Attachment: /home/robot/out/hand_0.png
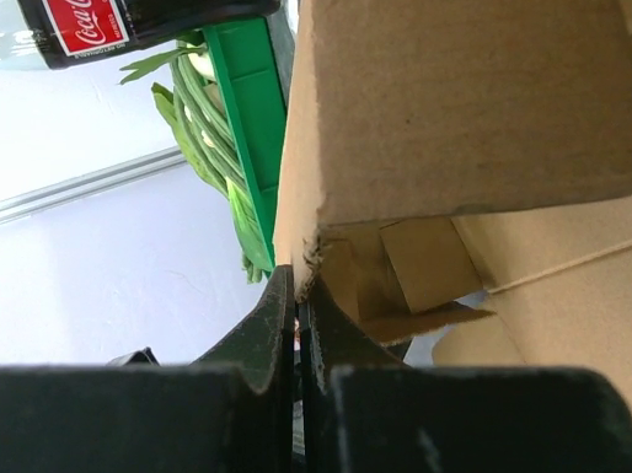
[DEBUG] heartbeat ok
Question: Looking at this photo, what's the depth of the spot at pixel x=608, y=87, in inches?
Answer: Approximately 3 inches.

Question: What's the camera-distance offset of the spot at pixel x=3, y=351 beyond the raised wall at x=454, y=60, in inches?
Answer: Approximately 27 inches.

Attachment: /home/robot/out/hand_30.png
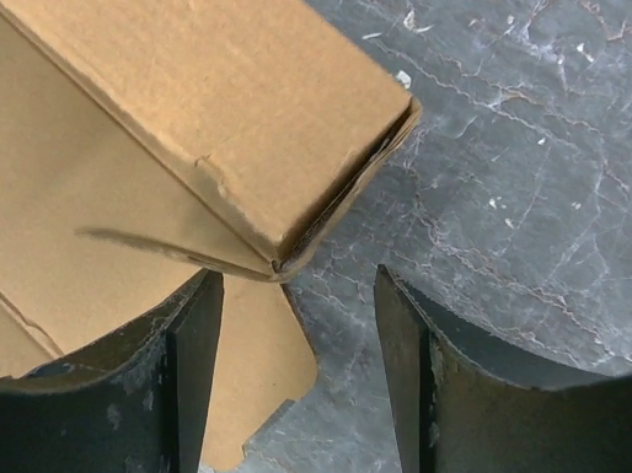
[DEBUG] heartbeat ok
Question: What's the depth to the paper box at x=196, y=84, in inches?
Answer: Approximately 4 inches.

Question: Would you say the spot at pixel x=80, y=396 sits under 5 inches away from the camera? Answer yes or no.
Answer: Yes.

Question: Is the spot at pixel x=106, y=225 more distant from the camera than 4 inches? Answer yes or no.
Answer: Yes.

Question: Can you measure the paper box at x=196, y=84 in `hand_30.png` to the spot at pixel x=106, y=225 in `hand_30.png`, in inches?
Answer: Approximately 5 inches.

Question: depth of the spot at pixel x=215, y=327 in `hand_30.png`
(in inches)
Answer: Approximately 5 inches.

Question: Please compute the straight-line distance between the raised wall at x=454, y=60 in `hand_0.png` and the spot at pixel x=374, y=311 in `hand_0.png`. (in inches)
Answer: Approximately 6 inches.

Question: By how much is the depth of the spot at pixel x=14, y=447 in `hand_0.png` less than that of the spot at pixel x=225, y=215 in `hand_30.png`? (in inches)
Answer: 7 inches.

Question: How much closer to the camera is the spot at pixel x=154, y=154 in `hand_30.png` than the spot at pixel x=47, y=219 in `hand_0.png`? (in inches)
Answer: 26 inches.

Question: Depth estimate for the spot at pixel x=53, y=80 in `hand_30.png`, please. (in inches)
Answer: Approximately 8 inches.

